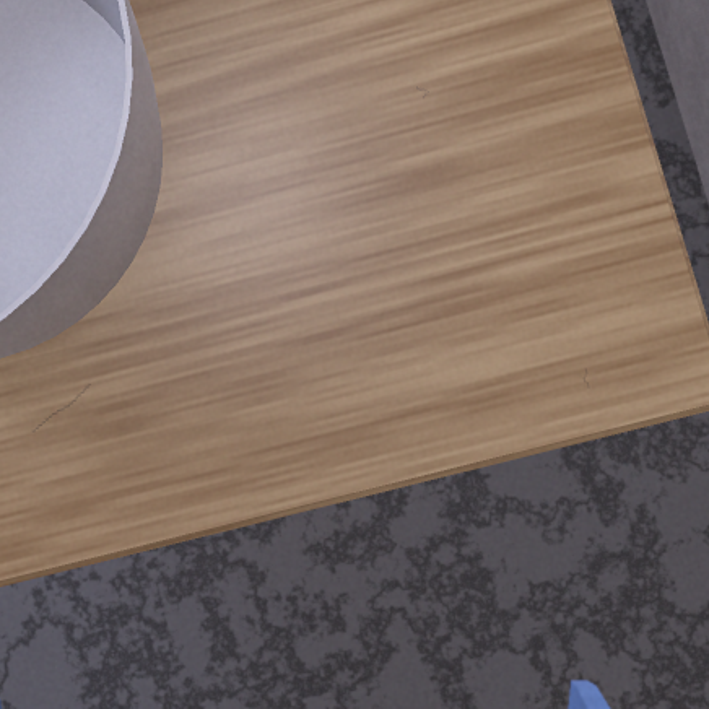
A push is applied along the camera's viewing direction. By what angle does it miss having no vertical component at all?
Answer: 87 deg
